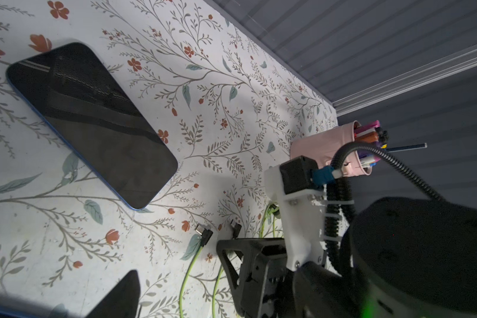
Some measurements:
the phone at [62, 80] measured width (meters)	0.072
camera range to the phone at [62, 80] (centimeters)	17.1
